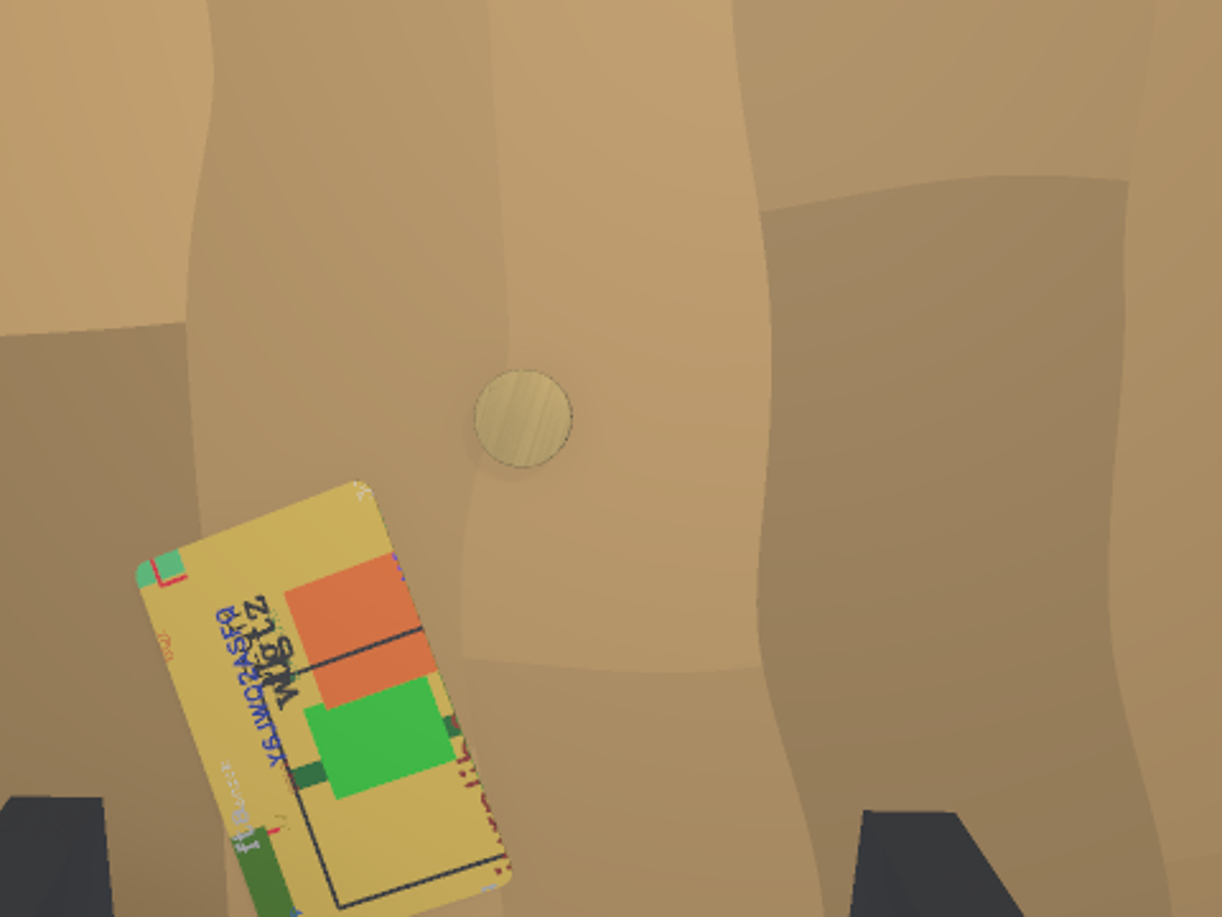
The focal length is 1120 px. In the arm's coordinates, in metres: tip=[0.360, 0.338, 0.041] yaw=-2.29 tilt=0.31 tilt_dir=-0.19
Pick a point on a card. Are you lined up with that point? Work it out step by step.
Card: pixel (324, 714)
Where the gripper would land: (559, 698)
Gap right in the image: about -0.047 m
Gap up in the image: about -0.005 m
Image right, in the arm's axes = (cos(yaw), sin(yaw)) = (cos(-2.29), sin(-2.29)) = (-0.659, -0.752)
Image up, in the arm's axes = (-sin(yaw), cos(yaw)) = (0.752, -0.659)
Move = gap right * image right + gap up * image up = -0.047 * (-0.659, -0.752) + (-0.005) * (0.752, -0.659) = (0.027, 0.039) m
Goal = tip + move = (0.360, 0.338) + (0.027, 0.039) = (0.387, 0.377) m
Distance to move = sqrt(0.027^2 + 0.039^2) = 0.047 m
Lined up (within 0.02 m)? 0.047 >= 0.02, so no
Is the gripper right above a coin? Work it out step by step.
Coin: pixel (523, 419)
Where the gripper would land: (559, 698)
Gap right in the image: about -0.008 m
Gap up in the image: about 0.055 m
Image right, in the arm's axes = (cos(yaw), sin(yaw)) = (cos(-2.29), sin(-2.29)) = (-0.659, -0.752)
Image up, in the arm's axes = (-sin(yaw), cos(yaw)) = (0.752, -0.659)
Move = gap right * image right + gap up * image up = -0.008 * (-0.659, -0.752) + 0.055 * (0.752, -0.659) = (0.047, -0.030) m
Goal = tip + move = (0.360, 0.338) + (0.047, -0.030) = (0.407, 0.308) m
Distance to move = sqrt(0.047^2 + (-0.030)^2) = 0.056 m
Lined up (within 0.02 m)? 0.056 >= 0.02, so no
